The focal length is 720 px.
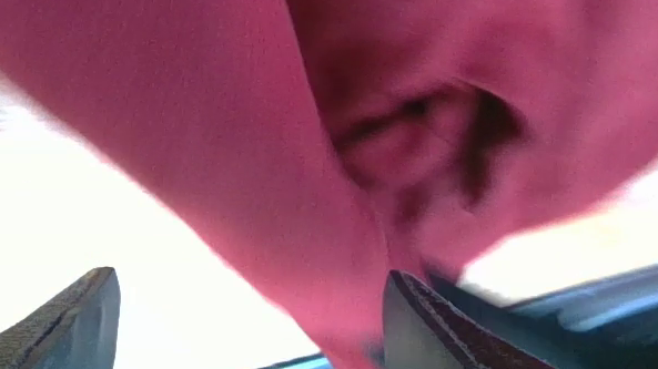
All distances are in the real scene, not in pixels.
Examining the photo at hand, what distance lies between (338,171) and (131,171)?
0.221 ft

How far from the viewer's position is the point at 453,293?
0.33 meters

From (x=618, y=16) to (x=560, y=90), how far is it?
0.03 metres

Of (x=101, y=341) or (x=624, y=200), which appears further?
(x=624, y=200)

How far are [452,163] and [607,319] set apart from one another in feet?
0.83

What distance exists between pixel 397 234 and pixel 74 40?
0.518 feet

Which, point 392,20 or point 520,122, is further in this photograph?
point 520,122

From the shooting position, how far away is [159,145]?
0.528ft

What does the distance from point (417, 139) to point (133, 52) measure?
0.374 ft

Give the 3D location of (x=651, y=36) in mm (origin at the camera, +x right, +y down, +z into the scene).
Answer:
(110, -51, 261)

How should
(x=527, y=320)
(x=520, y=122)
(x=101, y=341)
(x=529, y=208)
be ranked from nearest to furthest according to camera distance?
1. (x=101, y=341)
2. (x=520, y=122)
3. (x=529, y=208)
4. (x=527, y=320)

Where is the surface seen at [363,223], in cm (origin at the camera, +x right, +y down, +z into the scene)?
(1.0, 1.2, 22.6)

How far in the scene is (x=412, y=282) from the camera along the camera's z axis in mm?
137

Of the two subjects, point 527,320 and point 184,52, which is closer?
point 184,52

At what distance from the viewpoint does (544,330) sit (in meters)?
0.42

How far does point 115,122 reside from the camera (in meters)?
0.15

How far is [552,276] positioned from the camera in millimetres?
378

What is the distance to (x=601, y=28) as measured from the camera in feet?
0.80

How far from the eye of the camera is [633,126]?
11.89 inches

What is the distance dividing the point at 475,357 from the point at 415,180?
152mm

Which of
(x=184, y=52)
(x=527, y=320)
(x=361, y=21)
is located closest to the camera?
(x=184, y=52)

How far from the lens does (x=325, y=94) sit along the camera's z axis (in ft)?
0.67

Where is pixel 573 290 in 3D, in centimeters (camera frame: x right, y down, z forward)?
(13.1, 5.8, 40.6)
